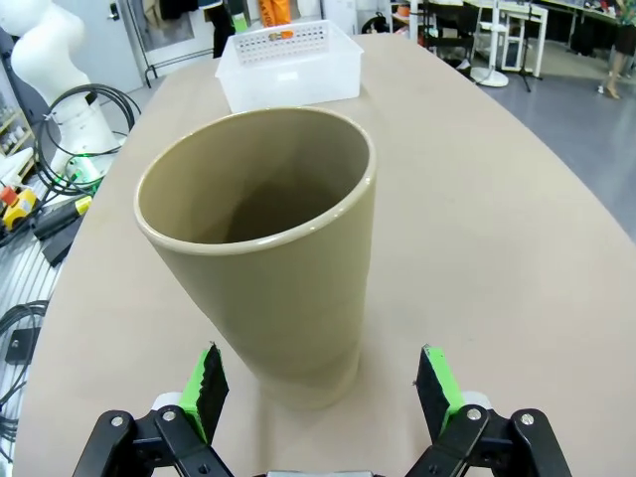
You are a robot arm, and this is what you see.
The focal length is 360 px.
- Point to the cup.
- (x=266, y=253)
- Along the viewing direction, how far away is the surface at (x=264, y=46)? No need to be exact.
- Approximately 66 cm
